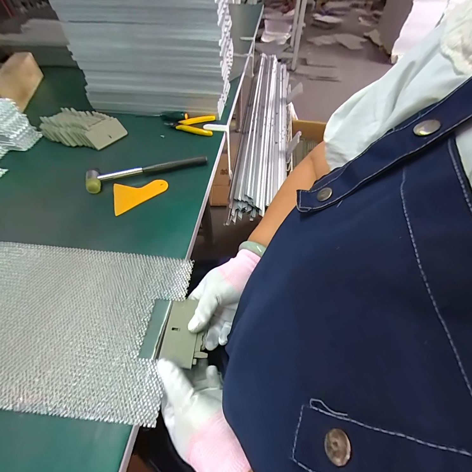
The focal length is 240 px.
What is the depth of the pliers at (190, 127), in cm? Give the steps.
Opposite edges: (166, 121), (212, 121)
Real size across the line of sight ~ 11.5 cm
Apparent size = 212 - 166 = 46 px
Depth = focal length * real size / apparent size = 240 * 11.5 / 46 = 60.0 cm
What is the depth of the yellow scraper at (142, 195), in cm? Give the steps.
Opposite edges: (113, 193), (168, 188)
Real size across the line of sight ~ 10.6 cm
Apparent size = sqrt((168 - 113)**2 + (193 - 188)**2) = 55 px
Depth = focal length * real size / apparent size = 240 * 10.6 / 55 = 46.3 cm
